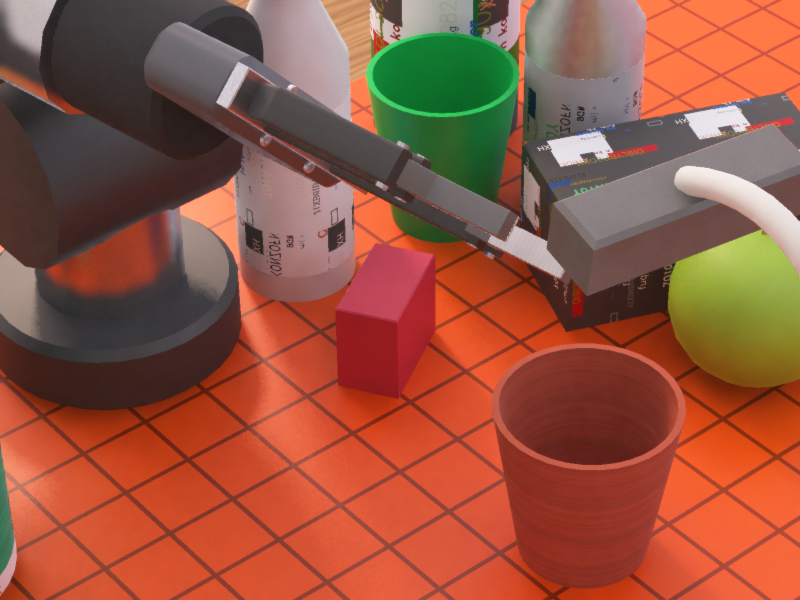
What distance is the point at (x=485, y=474) from the camera at in inches? A rough figure will do. -> Roughly 42 inches from the viewpoint.
What distance is the block near (x=386, y=320) from the camera at in inches? A rough figure will do. -> Roughly 43 inches from the viewpoint.
What distance is the point at (x=375, y=472) from the camera at in inches? A rough figure will do. -> Roughly 42 inches from the viewpoint.
